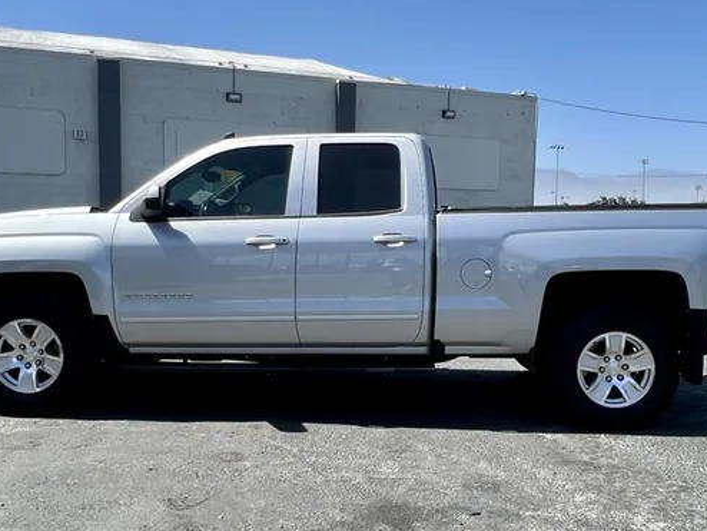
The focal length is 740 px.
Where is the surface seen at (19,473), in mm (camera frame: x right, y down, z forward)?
(-1962, 1219, 4354)

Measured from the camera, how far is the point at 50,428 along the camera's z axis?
208 inches

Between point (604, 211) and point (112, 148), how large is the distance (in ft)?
43.9

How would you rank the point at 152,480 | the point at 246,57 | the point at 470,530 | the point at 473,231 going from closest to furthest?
the point at 470,530, the point at 152,480, the point at 473,231, the point at 246,57

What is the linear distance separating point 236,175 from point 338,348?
1.52 meters

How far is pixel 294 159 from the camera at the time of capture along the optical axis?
5617mm

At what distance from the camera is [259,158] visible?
18.5 ft

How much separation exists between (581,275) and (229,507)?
9.63 feet

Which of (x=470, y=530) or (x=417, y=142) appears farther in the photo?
(x=417, y=142)

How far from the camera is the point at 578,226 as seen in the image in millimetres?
5164

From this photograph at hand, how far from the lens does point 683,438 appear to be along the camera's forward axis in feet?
16.7

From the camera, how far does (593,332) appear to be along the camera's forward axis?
520cm

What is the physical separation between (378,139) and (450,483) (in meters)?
2.68

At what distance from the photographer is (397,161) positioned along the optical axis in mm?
5596

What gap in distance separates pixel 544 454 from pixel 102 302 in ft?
10.9

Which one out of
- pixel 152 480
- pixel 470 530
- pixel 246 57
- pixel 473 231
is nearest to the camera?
pixel 470 530

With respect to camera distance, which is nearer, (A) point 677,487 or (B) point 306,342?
(A) point 677,487

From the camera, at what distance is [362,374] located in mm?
7173

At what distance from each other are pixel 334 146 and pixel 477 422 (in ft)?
7.69

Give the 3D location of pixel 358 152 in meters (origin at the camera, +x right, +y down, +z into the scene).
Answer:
(0.04, -0.86, 5.63)

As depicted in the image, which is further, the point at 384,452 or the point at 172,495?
the point at 384,452

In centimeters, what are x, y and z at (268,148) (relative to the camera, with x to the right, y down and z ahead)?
(-65, -90, 567)

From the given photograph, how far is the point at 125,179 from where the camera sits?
16.6m
